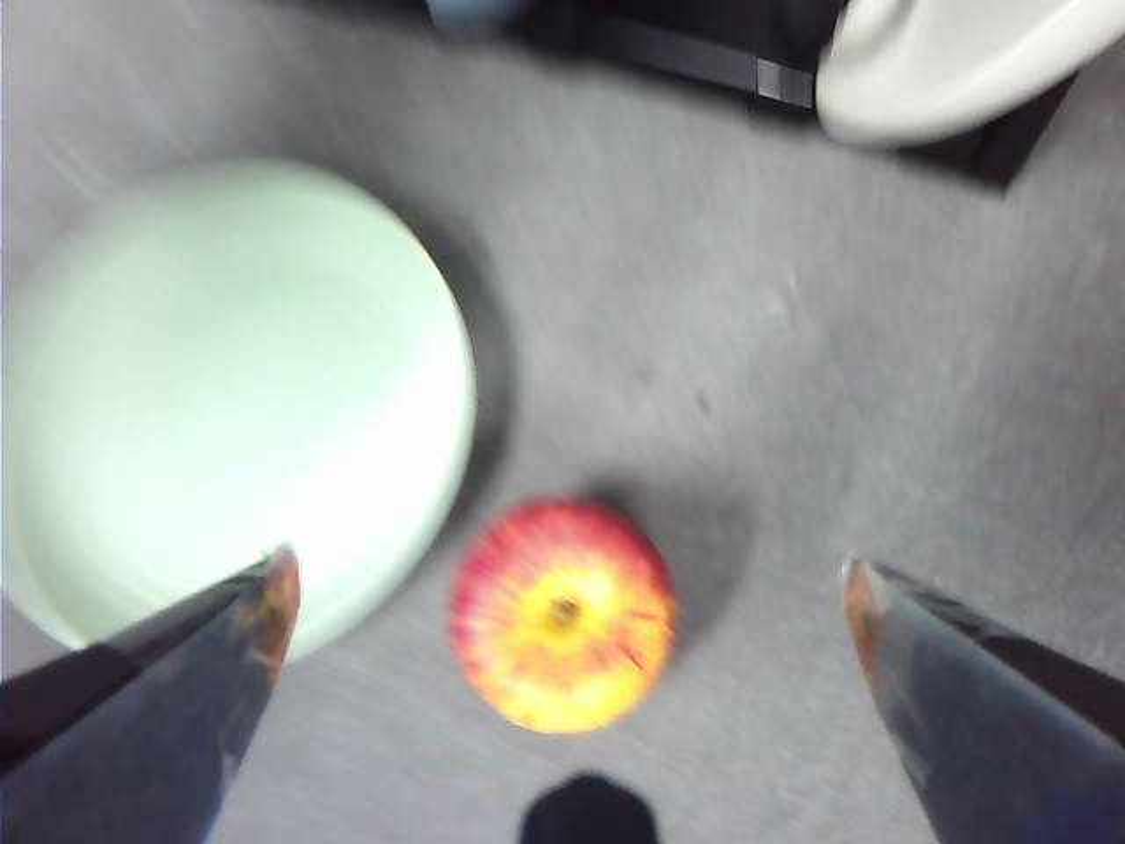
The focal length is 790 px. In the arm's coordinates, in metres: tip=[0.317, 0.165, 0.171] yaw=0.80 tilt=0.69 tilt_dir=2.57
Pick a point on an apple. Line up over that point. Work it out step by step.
Apple: pixel (565, 596)
Where the gripper would land: (624, 612)
Gap right in the image ≈ -0.017 m
Gap up in the image ≈ 0.004 m
Image right, in the arm's axes = (cos(yaw), sin(yaw)) = (cos(0.80), sin(0.80)) = (0.697, 0.717)
Image up, in the arm's axes = (-sin(yaw), cos(yaw)) = (-0.717, 0.697)
Move = gap right · image right + gap up · image up = -0.017 · (0.697, 0.717) + 0.004 · (-0.717, 0.697) = (-0.015, -0.009) m
New position = tip + move = (0.317, 0.165) + (-0.015, -0.009) = (0.302, 0.156) m
Length of the move = √((-0.015)² + (-0.009)²) = 0.017 m
Already lined up (within 0.02 m)? 0.017 < 0.02, so yes
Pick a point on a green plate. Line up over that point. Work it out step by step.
Green plate: pixel (239, 361)
Where the gripper would land: (624, 612)
Gap right in the image ≈ -0.165 m
Gap up in the image ≈ 0.105 m
Image right, in the arm's axes = (cos(yaw), sin(yaw)) = (cos(0.80), sin(0.80)) = (0.697, 0.717)
Image up, in the arm's axes = (-sin(yaw), cos(yaw)) = (-0.717, 0.697)
Move = gap right · image right + gap up · image up = -0.165 · (0.697, 0.717) + 0.105 · (-0.717, 0.697) = (-0.190, -0.045) m
New position = tip + move = (0.317, 0.165) + (-0.190, -0.045) = (0.127, 0.120) m
Length of the move = √((-0.190)² + (-0.045)²) = 0.195 m
Already lined up (within 0.02 m)? 0.195 ≥ 0.02, so no
